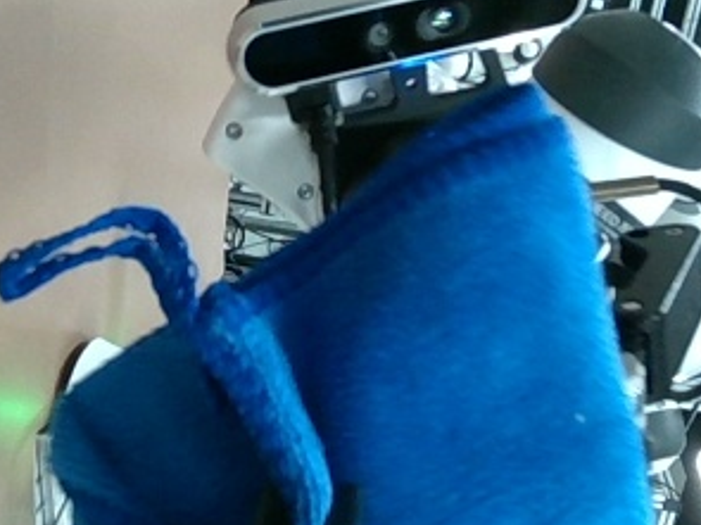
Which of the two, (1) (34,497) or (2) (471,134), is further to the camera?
(1) (34,497)

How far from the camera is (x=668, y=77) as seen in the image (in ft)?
1.396

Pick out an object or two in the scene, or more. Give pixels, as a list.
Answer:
- little loop thread (103,250)

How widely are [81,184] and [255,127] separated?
0.751 meters

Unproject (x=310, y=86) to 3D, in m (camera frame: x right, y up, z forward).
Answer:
(-0.011, 0.048, 0.250)

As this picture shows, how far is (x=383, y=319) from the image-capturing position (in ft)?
0.505

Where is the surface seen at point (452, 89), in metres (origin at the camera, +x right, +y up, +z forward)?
(0.029, 0.049, 0.258)

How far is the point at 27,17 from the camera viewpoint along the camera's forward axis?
784mm

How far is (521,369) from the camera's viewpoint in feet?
0.512

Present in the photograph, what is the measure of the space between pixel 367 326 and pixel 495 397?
0.97 inches

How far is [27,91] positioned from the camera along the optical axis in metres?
0.809

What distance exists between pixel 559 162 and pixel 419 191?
0.025m

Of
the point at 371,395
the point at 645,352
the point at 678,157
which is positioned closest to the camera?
the point at 371,395

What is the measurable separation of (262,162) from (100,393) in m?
0.136

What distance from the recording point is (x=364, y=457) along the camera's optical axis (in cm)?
15.2

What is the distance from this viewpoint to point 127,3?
1.018m

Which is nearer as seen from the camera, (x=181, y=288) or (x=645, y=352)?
(x=181, y=288)

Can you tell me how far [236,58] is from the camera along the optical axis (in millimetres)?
241
